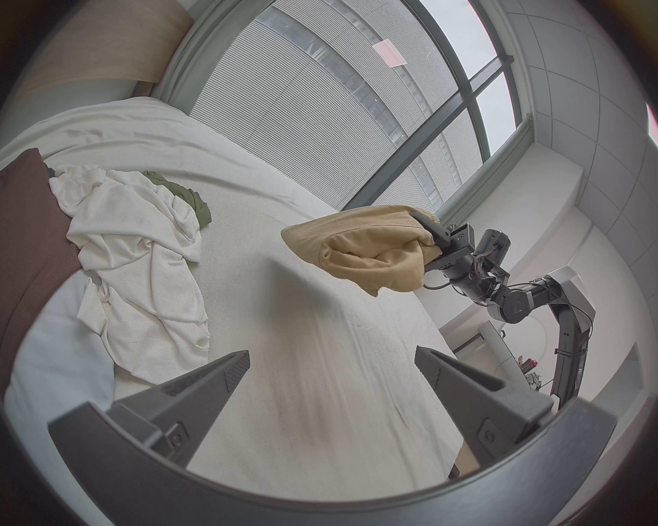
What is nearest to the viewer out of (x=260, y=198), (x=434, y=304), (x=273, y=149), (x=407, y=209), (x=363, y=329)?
(x=407, y=209)

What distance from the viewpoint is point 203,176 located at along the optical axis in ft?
1.19

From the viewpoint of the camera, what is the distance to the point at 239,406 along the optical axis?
0.15 metres

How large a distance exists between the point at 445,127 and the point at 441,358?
5.627 feet

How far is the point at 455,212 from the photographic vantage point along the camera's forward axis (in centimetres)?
154.2

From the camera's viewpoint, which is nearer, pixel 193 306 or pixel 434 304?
pixel 193 306

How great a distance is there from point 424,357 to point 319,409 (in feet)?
0.69

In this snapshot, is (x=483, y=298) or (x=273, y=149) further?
(x=273, y=149)

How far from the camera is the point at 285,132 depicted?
0.93 metres

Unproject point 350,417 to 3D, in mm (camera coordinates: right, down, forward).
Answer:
(33, 238, 218)

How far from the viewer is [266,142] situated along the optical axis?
928 mm

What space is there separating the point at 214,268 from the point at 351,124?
1270 millimetres

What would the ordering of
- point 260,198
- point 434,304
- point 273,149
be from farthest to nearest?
point 434,304 > point 273,149 > point 260,198

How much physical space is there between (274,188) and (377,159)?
0.98 m

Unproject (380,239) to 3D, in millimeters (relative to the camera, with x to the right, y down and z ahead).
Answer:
(60, -27, 196)

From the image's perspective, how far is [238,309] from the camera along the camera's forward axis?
0.23m

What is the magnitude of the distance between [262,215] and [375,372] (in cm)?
46.5

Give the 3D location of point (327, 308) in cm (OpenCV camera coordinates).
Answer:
(-0.1, 9.9, 38.0)

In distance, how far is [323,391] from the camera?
23.0 centimetres

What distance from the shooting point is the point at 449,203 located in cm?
147.9

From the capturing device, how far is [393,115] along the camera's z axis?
102.5cm

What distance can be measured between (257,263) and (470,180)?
205.2 cm

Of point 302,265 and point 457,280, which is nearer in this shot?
point 457,280
